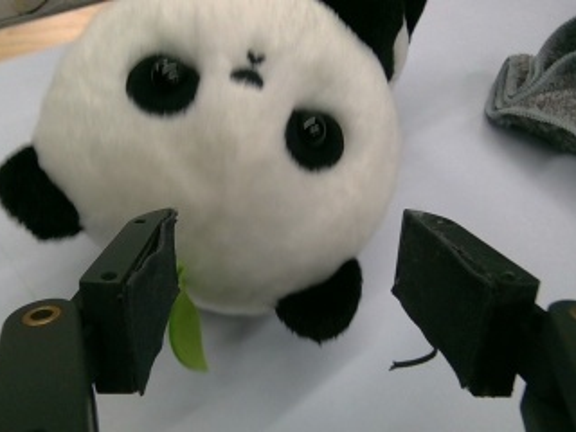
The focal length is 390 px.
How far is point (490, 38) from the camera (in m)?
0.331
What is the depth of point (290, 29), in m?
0.121
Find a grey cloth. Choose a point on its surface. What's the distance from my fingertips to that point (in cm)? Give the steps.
Where the fingertips would meet: at (287, 242), depth ≈ 11.4 cm
Grey cloth: at (575, 87), depth ≈ 23.6 cm
Ahead = object depth - fingertip depth = 23.6 - 11.4 = 12.2 cm
Right of the fingertips ≈ 18.6 cm
Down from the fingertips ≈ -8.6 cm
Straight-line distance = sqrt(ahead^2 + right^2 + down^2) = sqrt(12.2^2 + 18.6^2 + (-8.6)^2) = 23.8 cm
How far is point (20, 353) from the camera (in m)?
0.056
